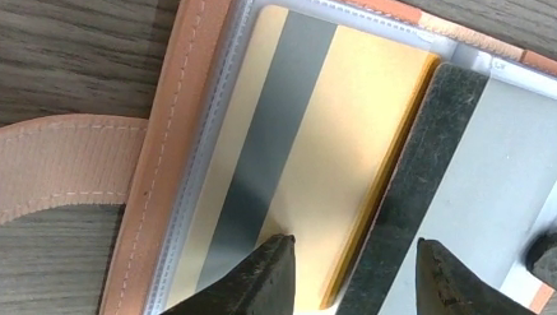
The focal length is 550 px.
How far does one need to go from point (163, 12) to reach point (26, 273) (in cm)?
6.8

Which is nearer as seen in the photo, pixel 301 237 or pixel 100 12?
pixel 100 12

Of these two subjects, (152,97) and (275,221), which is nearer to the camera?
(152,97)

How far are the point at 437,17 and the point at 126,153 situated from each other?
3.35 inches

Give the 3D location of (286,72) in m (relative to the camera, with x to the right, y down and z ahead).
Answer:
(0.002, -0.019, 0.127)

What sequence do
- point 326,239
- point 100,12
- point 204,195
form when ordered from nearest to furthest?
point 100,12, point 204,195, point 326,239

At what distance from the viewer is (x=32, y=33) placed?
0.111 m

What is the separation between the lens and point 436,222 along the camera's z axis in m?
0.162

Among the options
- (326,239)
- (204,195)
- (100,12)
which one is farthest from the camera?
(326,239)

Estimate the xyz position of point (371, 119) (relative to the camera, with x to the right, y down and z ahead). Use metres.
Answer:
(0.024, -0.010, 0.140)

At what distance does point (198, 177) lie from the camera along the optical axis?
0.431 feet

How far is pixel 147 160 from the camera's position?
0.125 m

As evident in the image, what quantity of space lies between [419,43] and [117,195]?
8.0cm

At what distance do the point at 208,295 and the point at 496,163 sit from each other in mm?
98

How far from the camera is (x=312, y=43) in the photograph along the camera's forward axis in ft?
0.411

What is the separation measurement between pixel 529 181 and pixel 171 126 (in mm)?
111

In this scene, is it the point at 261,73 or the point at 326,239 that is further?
the point at 326,239

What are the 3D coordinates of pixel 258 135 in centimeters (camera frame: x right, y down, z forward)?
(-0.4, -0.5, 13.2)

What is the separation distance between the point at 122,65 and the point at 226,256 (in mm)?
55

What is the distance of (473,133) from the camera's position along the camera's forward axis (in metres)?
0.150

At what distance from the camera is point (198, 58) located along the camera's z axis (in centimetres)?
12.0

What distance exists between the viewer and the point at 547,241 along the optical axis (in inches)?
6.79

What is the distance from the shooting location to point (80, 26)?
0.114 metres
